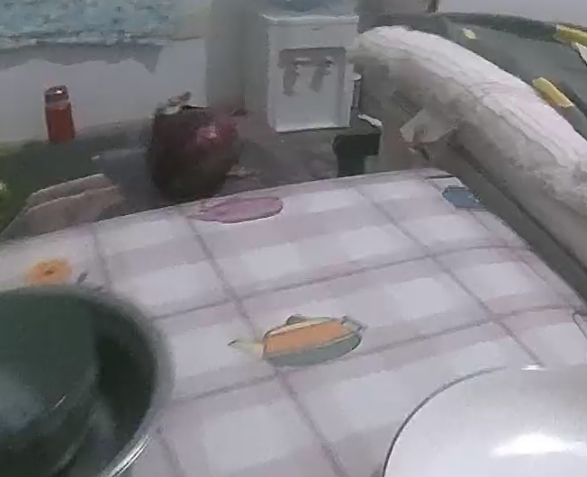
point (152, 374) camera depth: 29.7 cm
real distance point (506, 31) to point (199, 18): 131.1 cm
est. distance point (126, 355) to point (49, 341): 3.9 cm
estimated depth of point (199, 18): 199.9 cm
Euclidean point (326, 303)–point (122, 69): 176.7 cm
